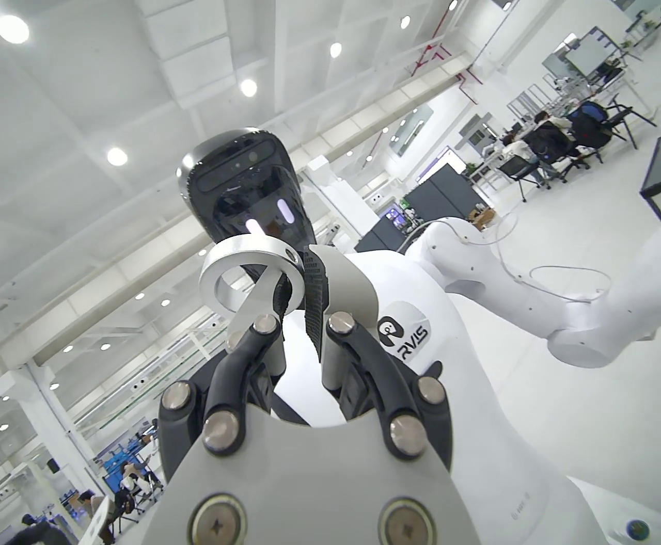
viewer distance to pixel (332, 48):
3854 millimeters
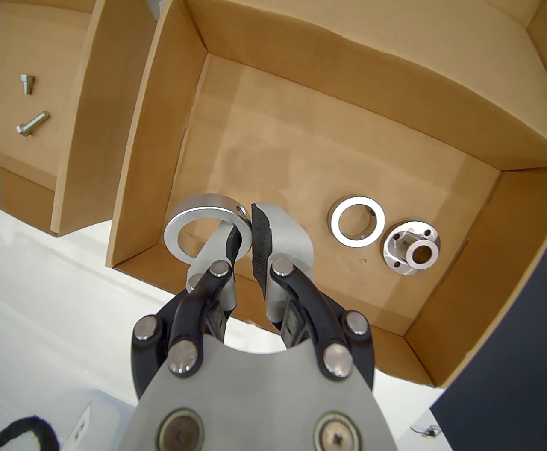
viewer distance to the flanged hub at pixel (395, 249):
196 millimeters
